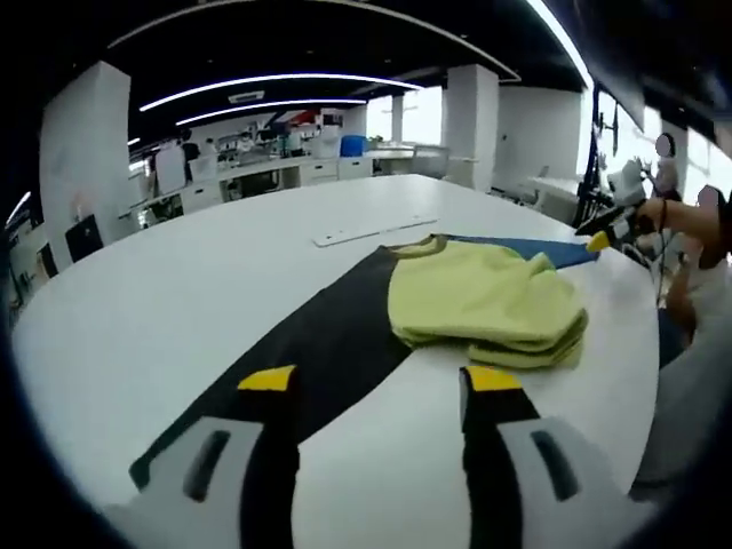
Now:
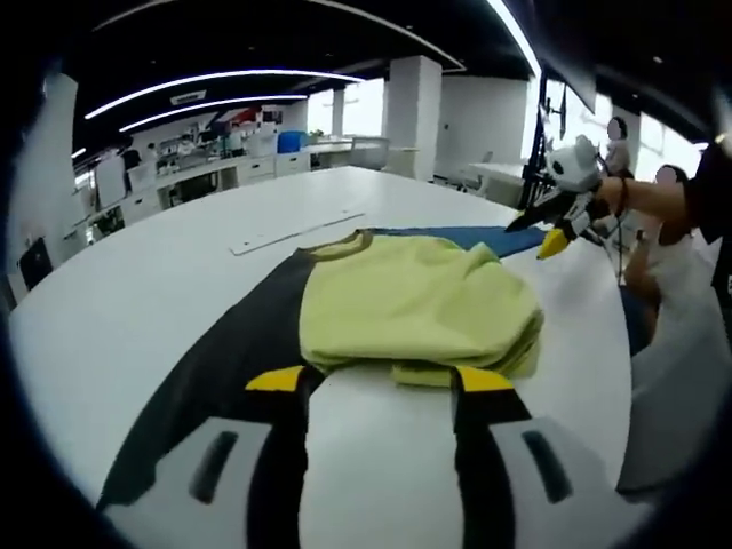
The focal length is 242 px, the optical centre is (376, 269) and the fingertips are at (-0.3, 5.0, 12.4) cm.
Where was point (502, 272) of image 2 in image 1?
[557, 279]
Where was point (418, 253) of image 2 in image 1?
[486, 258]
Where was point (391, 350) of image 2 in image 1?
[468, 332]
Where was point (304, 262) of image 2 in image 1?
[387, 258]
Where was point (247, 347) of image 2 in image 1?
[341, 322]
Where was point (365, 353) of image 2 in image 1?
[448, 333]
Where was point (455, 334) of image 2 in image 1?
[519, 323]
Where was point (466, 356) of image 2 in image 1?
[526, 340]
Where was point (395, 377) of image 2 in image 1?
[470, 354]
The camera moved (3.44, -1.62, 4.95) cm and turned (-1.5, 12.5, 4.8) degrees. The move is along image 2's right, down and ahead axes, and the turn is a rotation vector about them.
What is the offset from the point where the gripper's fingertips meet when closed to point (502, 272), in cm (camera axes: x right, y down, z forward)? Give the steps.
Match in image 1: (557, 279)
Lens distortion: too large to triangulate
Depth by eye ≈ 22.5 cm
Right of the camera ≈ 13.0 cm
Down from the camera ≈ 0.4 cm
Offset = (right, down, depth) − fingertips = (13.0, 0.4, 22.5) − (-0.3, 5.0, 12.4) = (13.3, -4.6, 10.1) cm
If I closed now, would that point be between the fingertips? no
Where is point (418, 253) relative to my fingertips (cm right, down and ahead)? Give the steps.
Match in image 1: (486, 258)
Lens distortion: small
Without the rotation = (486, 258) rotated by (1.5, -12.5, -4.8) degrees = (426, 246)
Disparity in x = 426 − 418 = 8 px, too small to triangulate
Depth by eye ≈ 36.8 cm
Right of the camera = (x − centre x) × depth / focal length = (418 − 376) × 36.8 / 242 = 6.4 cm
Down from the camera = (y − centre y) × depth / focal length = (253 − 269) × 36.8 / 242 = -2.4 cm
Offset = (right, down, depth) − fingertips = (6.4, -2.4, 36.8) − (-0.3, 5.0, 12.4) = (6.7, -7.4, 24.4) cm
If I closed now, would that point be between the fingertips? no
